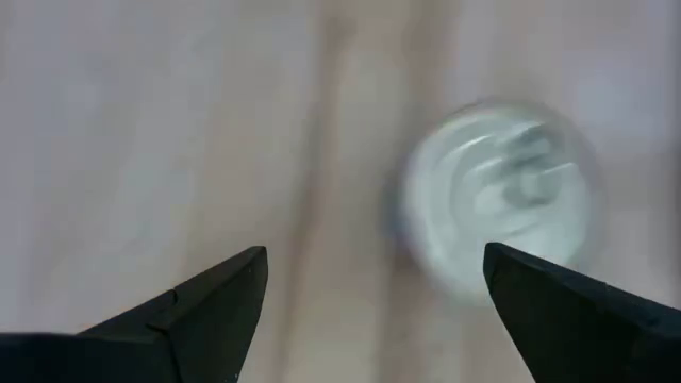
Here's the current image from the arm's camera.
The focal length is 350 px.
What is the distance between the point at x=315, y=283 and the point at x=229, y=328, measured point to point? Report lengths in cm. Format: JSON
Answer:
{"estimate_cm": 8.4}
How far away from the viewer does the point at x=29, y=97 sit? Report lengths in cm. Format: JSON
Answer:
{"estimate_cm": 14.6}
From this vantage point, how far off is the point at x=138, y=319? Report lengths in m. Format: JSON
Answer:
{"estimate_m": 0.061}
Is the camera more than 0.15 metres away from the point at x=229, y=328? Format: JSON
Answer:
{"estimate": false}
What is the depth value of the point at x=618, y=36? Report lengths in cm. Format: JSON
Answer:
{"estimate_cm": 21.4}
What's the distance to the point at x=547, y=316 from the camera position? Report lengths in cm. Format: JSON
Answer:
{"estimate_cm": 7.8}
